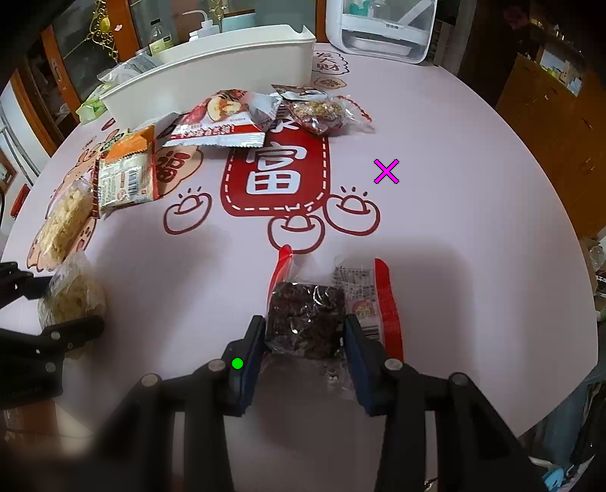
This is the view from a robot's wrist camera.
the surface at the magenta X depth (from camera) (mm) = 186
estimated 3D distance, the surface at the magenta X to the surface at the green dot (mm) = 187
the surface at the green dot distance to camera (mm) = 74
